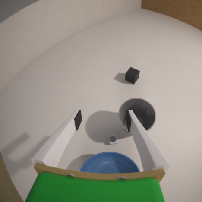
1. How far away is the cup from the hand's fingertips (mm)? Reply in plain English.
The cup lies roughly 173 mm from the fingertips.
2. Is the nut less than 100 mm from the gripper's fingertips?
no
3. How far off is the cube from the hand's fingertips (mm)? Reply in plain English.
The gap from the gripper tips to the cube is around 243 mm.
